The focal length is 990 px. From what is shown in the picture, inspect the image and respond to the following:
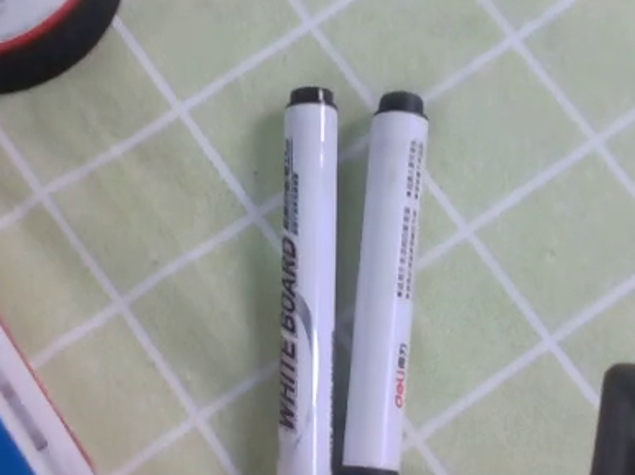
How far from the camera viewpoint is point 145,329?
282 mm

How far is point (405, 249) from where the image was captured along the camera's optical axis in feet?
0.925

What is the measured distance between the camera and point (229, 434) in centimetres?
27.7

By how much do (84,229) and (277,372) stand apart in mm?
70

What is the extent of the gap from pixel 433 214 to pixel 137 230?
3.40 inches

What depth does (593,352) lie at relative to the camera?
0.284 metres

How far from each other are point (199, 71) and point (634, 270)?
140 millimetres

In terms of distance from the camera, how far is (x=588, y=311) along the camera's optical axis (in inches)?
11.28

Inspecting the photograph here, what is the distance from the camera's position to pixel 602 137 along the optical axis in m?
0.297

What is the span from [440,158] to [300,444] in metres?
0.094

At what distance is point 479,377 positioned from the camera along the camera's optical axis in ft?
0.927

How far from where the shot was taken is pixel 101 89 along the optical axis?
0.973 feet

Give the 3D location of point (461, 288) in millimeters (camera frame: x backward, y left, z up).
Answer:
(-287, -41, -15)

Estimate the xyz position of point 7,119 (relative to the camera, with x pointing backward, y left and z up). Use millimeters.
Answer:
(-294, 92, 35)

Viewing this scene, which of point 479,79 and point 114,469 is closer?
point 114,469

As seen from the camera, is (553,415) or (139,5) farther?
(139,5)

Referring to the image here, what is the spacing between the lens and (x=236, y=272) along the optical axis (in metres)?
0.286

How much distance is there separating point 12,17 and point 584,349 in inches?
7.08

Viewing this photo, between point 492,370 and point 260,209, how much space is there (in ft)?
0.265

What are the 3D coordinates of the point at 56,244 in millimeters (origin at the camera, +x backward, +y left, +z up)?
(-287, 75, -2)
